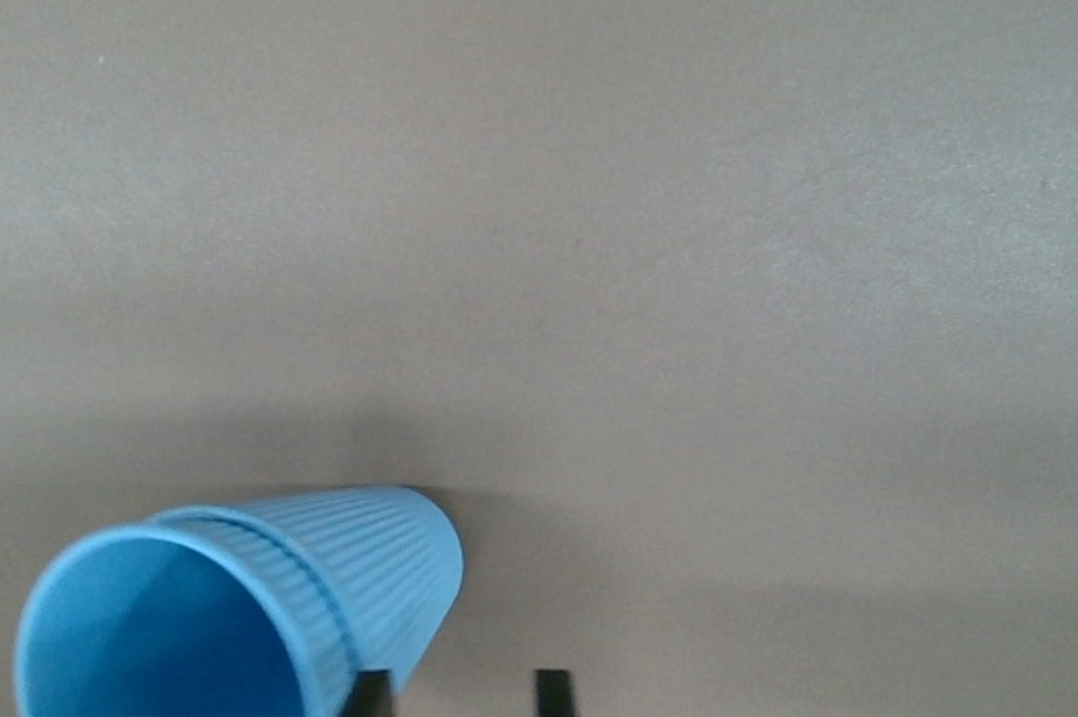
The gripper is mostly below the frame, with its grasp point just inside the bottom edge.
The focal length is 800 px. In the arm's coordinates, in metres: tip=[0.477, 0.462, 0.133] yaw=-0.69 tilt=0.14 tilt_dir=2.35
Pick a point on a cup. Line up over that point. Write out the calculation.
Cup: pixel (194, 641)
Going straight down, the gripper lands at: (532, 546)
Error right in the picture ~ -0.086 m
Error up in the picture ~ -0.006 m
Picture right, in the arm's axes = (cos(yaw), sin(yaw)) = (cos(-0.69), sin(-0.69)) = (0.771, -0.637)
Picture up, in the arm's axes = (-sin(yaw), cos(yaw)) = (0.637, 0.771)
Move = error right * picture right + error up * picture up = -0.086 * (0.771, -0.637) + (-0.006) * (0.637, 0.771) = (-0.070, 0.050) m
New position = tip + move = (0.477, 0.462) + (-0.070, 0.050) = (0.407, 0.512) m
Length of the move = sqrt((-0.070)**2 + 0.050**2) = 0.086 m
Lined up to begin with (within 0.02 m)? 0.086 >= 0.02, so no
